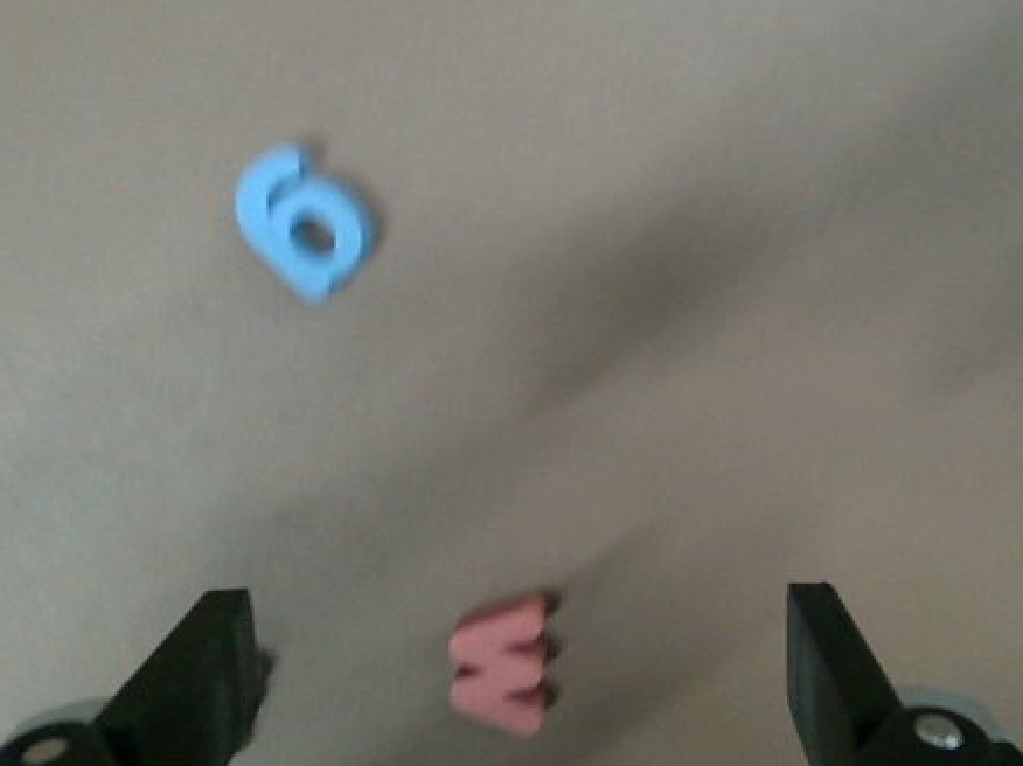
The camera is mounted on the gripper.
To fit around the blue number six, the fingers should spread 34 mm.
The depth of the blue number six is 215 mm.
